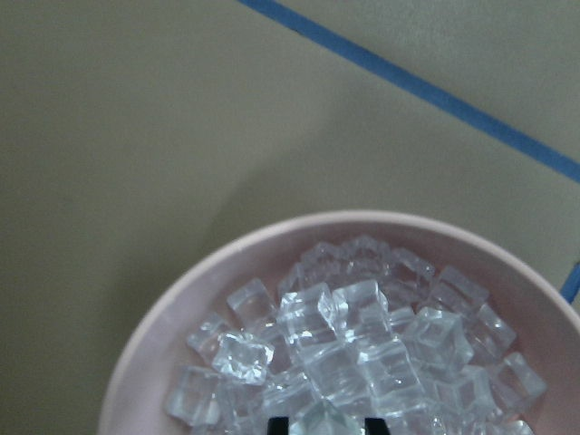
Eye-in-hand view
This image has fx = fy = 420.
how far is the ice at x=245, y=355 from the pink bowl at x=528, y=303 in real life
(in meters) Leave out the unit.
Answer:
0.122
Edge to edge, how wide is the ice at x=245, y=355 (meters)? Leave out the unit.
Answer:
0.023
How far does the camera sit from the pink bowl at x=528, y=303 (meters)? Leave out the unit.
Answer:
0.168
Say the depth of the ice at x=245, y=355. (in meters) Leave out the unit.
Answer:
0.191
